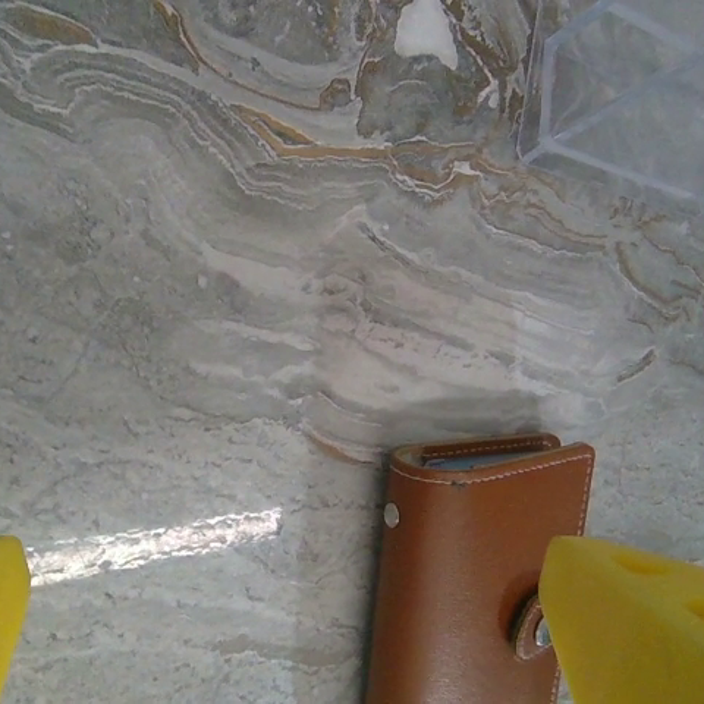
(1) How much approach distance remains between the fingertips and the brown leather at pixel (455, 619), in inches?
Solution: 1.6
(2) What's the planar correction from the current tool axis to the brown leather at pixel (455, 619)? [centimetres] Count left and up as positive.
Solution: -4.8, -6.2
